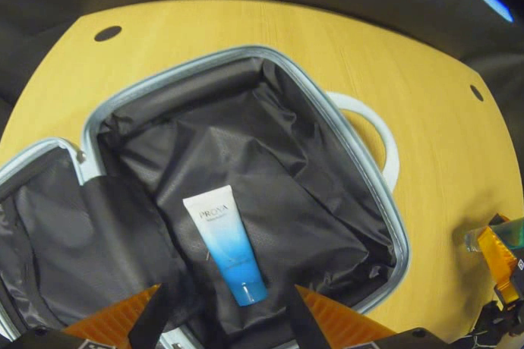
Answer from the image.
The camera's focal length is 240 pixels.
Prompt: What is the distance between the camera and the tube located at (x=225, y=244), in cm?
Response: 22.4 centimeters.

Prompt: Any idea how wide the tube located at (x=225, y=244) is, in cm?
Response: 4.2 centimeters.

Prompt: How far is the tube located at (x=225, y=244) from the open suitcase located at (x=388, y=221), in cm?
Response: 15.2 centimeters.

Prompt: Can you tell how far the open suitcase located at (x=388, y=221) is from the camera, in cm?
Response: 18.0 centimeters.

